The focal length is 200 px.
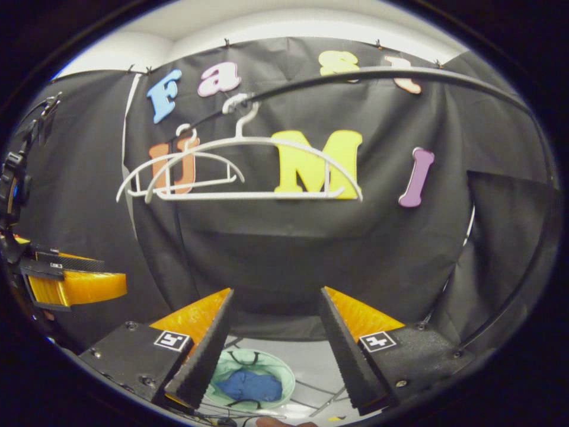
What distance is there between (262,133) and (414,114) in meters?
0.670

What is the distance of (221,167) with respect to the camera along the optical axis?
700mm

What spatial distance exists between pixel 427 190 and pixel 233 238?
0.874m

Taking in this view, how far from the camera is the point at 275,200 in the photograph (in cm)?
73.1

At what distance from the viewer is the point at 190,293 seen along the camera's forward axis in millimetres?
922

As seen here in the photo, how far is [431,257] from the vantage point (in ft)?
2.324

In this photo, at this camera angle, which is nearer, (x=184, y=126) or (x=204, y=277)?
(x=184, y=126)

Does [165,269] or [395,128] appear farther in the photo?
[165,269]

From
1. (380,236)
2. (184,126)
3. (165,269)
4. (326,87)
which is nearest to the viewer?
(184,126)

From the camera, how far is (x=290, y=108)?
624mm

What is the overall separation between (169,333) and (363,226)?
2.472 feet

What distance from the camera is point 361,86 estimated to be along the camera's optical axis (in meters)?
0.571

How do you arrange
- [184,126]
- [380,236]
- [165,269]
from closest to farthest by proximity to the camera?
[184,126] → [380,236] → [165,269]

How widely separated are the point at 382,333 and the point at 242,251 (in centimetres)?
77.4

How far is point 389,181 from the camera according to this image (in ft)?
2.150

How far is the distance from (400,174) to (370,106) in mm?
332

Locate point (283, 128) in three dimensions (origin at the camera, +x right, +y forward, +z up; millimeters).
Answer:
(-1, 646, 359)

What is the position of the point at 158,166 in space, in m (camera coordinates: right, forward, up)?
(-0.511, 0.635, 0.223)

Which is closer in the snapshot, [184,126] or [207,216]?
[184,126]

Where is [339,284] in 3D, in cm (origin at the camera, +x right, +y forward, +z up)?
(26.0, 80.5, -37.1)

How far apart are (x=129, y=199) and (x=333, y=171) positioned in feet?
3.207

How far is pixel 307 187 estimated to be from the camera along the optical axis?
72.6cm

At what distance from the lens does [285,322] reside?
3.038ft
